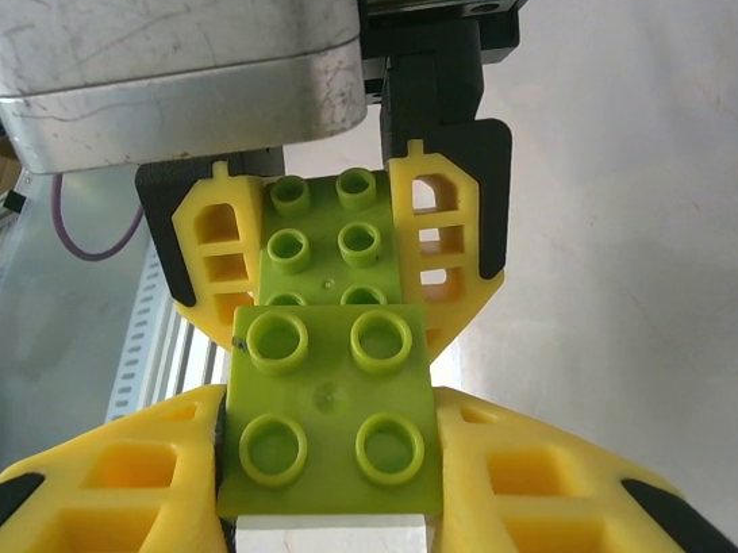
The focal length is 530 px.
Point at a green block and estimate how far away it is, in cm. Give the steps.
Pixel: (322, 376)
Endpoints: (226, 411), (434, 411)
Size in the image = 434 − 226 = 208 px
True size ≈ 3.1 cm
Distance = focal length × true size ÷ size in the image = 530 × 3.1 ÷ 208 = 7.9 cm
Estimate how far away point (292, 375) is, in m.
0.083
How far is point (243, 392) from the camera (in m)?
0.082
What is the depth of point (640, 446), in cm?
19.2
